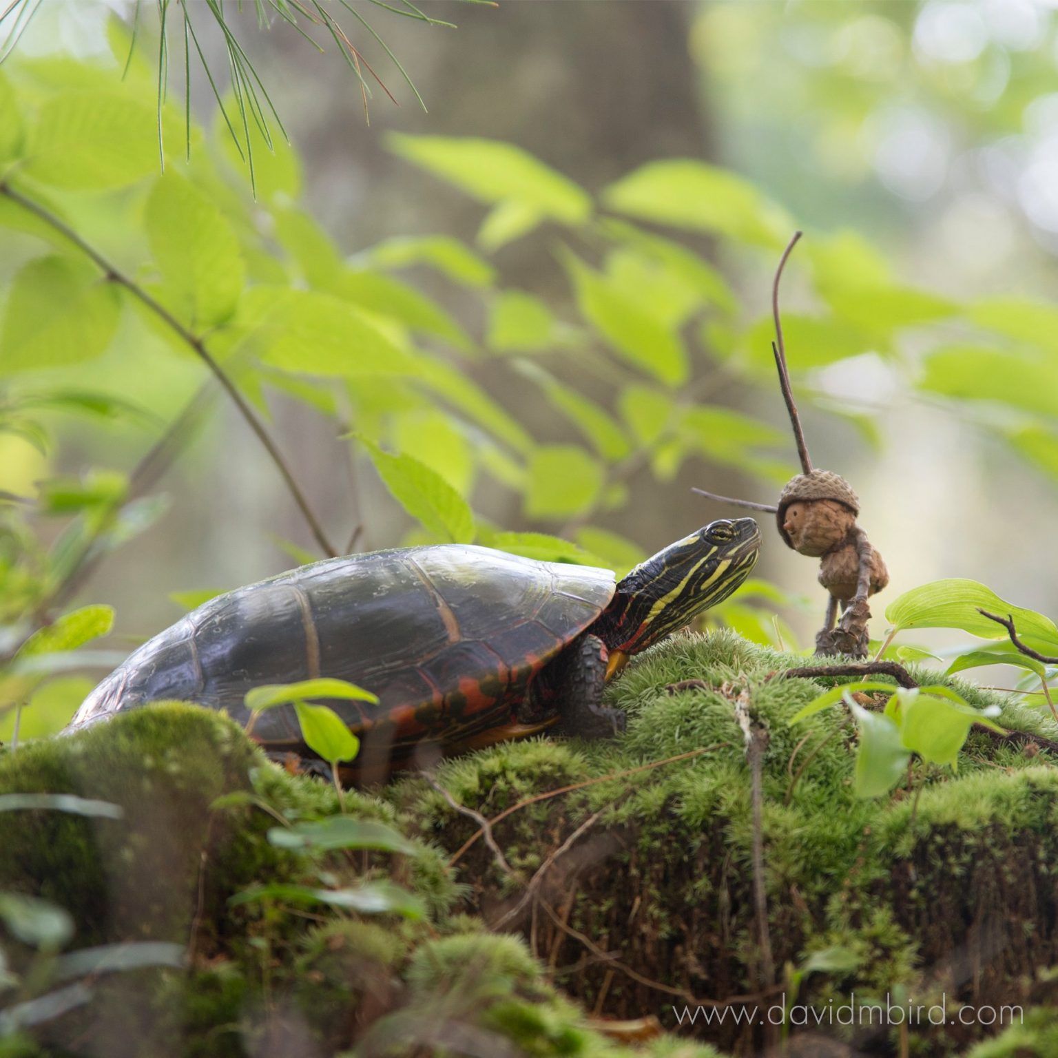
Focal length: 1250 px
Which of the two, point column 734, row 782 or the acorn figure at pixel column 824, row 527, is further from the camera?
The acorn figure at pixel column 824, row 527
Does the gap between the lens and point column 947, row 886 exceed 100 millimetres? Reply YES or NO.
YES
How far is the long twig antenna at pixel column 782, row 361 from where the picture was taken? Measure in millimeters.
308 millimetres
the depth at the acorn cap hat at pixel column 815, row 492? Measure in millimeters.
310 millimetres
